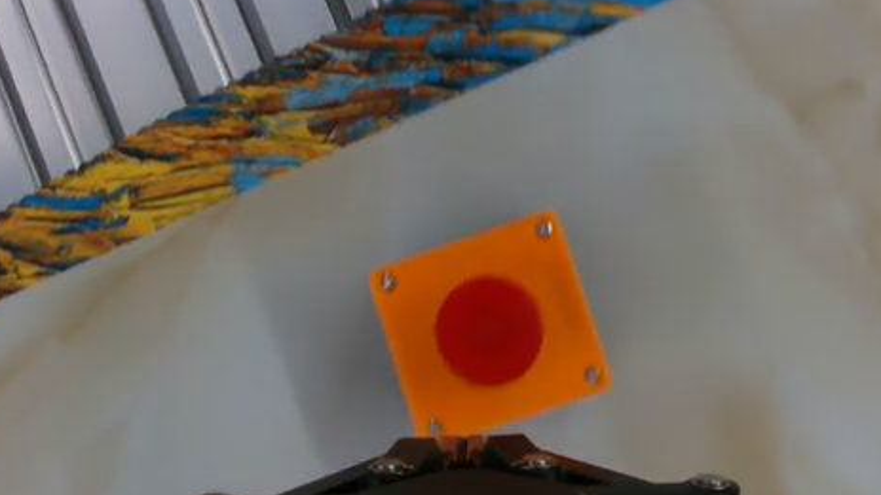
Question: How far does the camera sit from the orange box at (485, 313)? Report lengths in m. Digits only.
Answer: 0.31

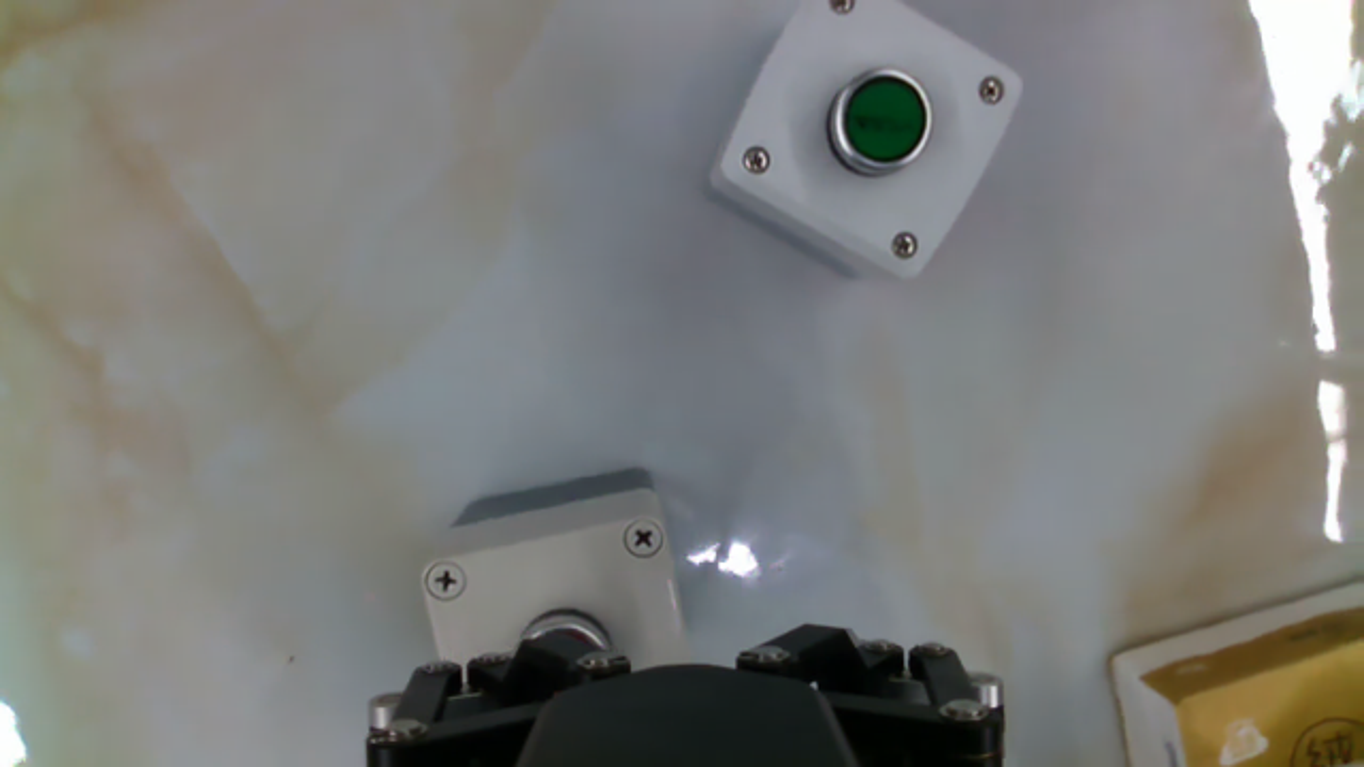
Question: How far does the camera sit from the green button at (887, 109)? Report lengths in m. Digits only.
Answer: 0.28

